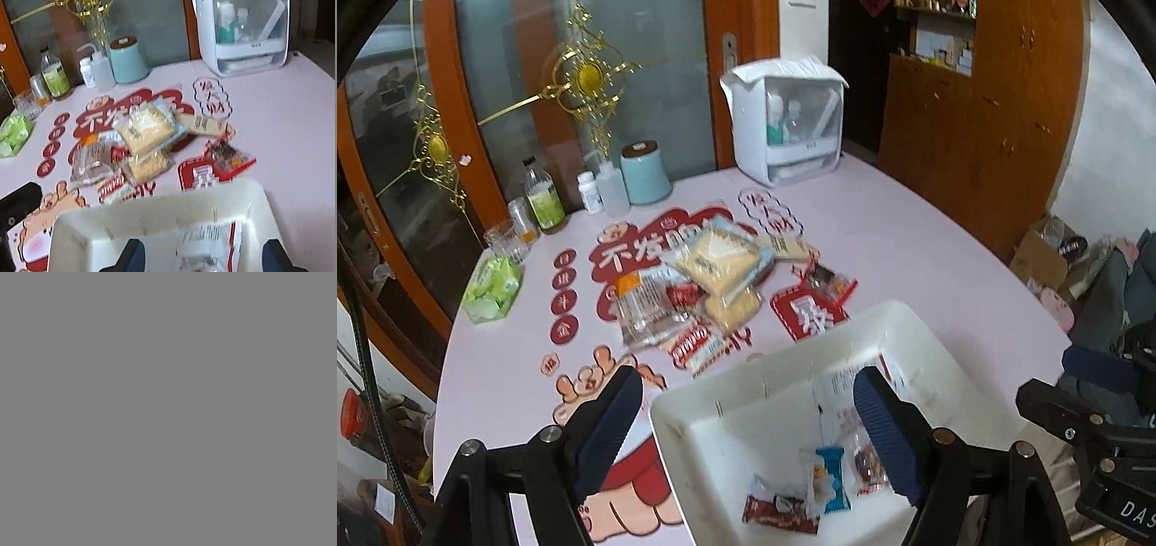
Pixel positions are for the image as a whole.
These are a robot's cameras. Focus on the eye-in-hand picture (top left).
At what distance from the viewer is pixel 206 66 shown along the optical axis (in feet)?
2.677

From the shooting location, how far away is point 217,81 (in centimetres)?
72.6

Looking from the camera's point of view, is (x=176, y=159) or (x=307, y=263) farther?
(x=176, y=159)

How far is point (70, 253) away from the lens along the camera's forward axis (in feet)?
1.154

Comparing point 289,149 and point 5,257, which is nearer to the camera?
point 5,257

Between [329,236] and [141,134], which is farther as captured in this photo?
[141,134]

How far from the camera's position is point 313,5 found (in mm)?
2656

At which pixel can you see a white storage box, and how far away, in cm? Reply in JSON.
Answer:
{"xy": [243, 26], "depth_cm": 65.4}

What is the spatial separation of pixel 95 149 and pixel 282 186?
37.3cm

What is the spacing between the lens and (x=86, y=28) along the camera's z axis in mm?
789

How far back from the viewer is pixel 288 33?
0.688 meters

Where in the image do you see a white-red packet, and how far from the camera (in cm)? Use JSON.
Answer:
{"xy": [211, 240], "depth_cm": 31.2}

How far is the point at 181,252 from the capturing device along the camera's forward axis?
32.3 cm

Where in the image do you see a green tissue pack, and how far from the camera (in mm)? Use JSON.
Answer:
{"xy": [13, 135], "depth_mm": 670}

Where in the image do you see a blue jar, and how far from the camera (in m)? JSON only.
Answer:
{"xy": [129, 60], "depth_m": 0.757}

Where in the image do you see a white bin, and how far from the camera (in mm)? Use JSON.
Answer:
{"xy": [101, 224], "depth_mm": 376}

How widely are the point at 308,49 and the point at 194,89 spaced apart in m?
2.618

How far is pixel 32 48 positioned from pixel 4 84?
0.216m

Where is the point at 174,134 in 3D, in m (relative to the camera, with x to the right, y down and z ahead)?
(0.014, -0.003, 0.496)

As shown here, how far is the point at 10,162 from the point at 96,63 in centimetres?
38.2

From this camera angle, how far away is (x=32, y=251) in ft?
1.330

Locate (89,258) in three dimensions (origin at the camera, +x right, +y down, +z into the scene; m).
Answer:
(-0.134, 0.195, 0.376)
